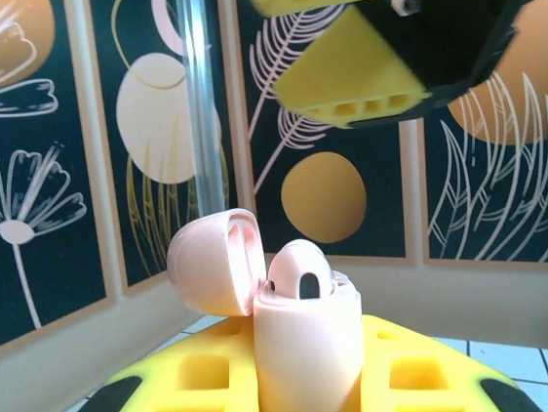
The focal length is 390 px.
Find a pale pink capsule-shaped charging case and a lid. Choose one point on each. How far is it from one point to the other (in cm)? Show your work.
Pale pink capsule-shaped charging case: pixel (308, 333), depth ≈ 6.3 cm
Lid: pixel (215, 260), depth ≈ 7.3 cm
Offset in the image plane ≈ 2.0 cm
Depth offset = 7.3 − 6.3 = 1.0 cm
Distance = √(offset in the image plane² + depth offset²) = √(2.0² + 1.0²) = 2.2 cm
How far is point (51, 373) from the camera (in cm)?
52.7
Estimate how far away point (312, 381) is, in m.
0.063
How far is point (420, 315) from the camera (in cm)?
71.2
